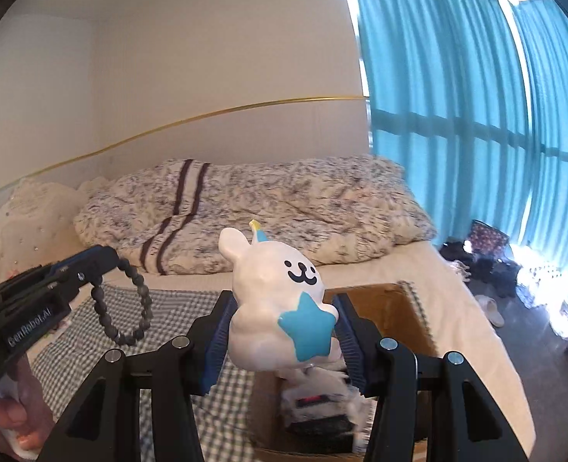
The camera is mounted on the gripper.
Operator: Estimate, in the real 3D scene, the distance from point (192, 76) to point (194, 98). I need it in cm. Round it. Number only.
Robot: 17
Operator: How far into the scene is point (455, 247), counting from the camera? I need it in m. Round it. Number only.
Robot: 1.58
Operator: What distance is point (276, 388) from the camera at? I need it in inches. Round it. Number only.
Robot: 13
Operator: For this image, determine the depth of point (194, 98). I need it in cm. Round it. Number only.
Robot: 131
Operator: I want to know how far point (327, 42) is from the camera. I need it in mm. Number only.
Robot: 1079
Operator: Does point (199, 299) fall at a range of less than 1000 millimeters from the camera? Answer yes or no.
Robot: yes
